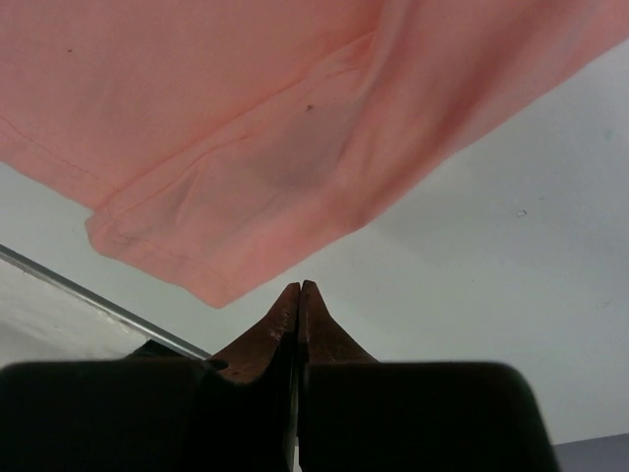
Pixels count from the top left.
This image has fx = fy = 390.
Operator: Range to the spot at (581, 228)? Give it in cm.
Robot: ~18.1cm
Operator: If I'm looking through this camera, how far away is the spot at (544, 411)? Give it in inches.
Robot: ~12.6in
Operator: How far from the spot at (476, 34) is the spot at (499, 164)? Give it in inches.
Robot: ~2.2in
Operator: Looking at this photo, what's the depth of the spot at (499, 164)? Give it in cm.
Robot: ~16.2cm
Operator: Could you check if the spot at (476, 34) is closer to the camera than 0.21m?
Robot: yes
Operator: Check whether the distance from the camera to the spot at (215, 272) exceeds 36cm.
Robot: no
